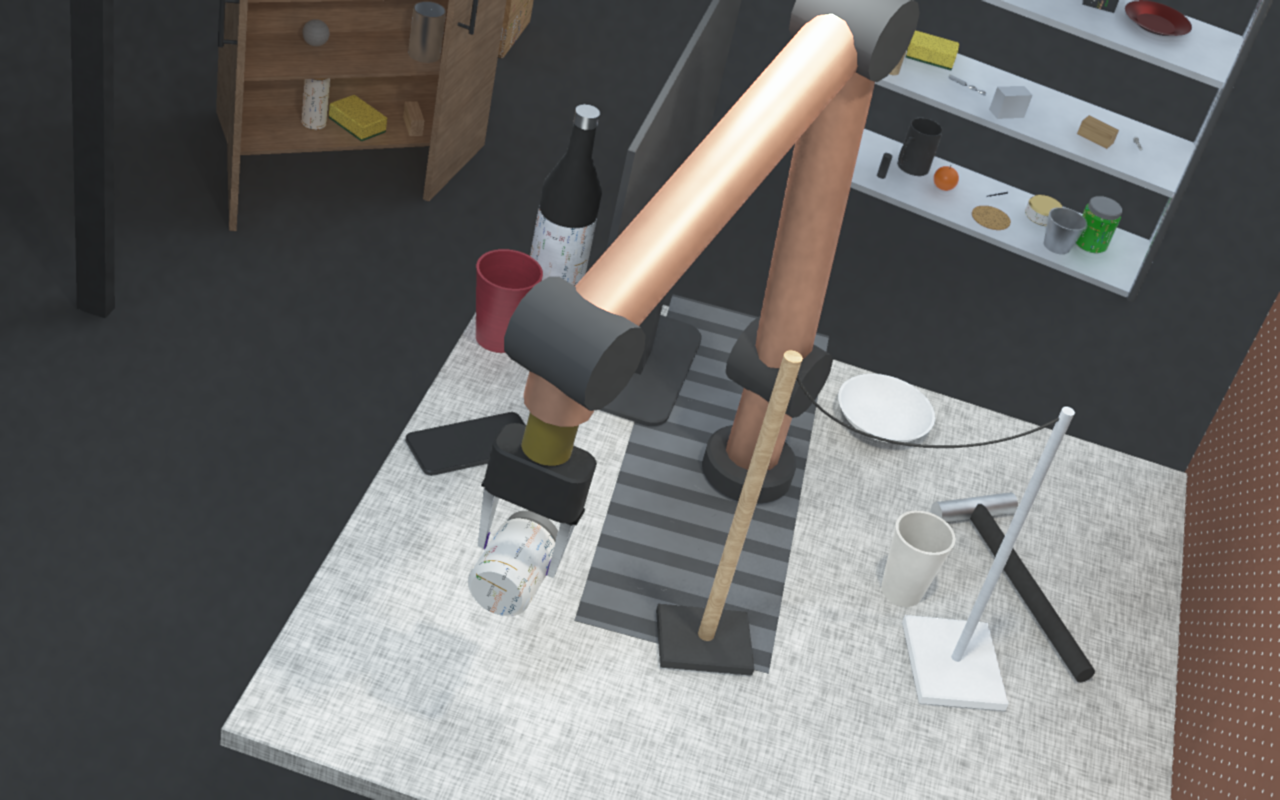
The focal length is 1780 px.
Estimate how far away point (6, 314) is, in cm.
328.2
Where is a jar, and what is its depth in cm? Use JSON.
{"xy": [513, 564], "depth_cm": 170.8}
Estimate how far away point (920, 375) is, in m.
3.66
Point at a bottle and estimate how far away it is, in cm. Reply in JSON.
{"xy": [569, 205], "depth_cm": 224.7}
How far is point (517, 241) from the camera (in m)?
3.75
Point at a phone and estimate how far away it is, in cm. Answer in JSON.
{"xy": [457, 443], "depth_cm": 213.7}
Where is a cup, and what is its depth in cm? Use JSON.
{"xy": [915, 556], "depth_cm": 201.6}
